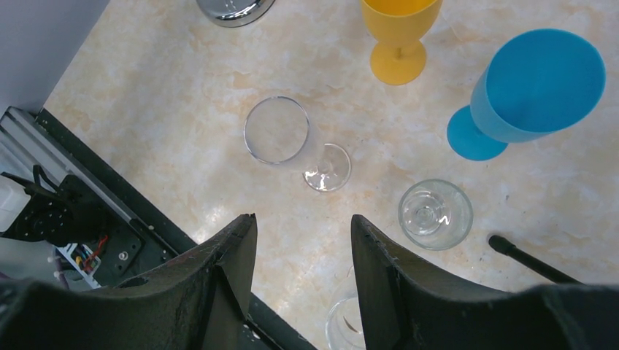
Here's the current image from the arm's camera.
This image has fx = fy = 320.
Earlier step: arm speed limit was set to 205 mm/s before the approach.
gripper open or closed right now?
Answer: It's open, with a clear gap between the two fingers.
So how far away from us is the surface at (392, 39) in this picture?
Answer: approximately 0.321 meters
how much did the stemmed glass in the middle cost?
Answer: I can't tell its price from a photo.
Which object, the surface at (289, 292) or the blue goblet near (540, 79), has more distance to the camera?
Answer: the surface at (289, 292)
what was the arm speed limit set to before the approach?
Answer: 205 mm/s
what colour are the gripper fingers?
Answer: The gripper fingers are black.
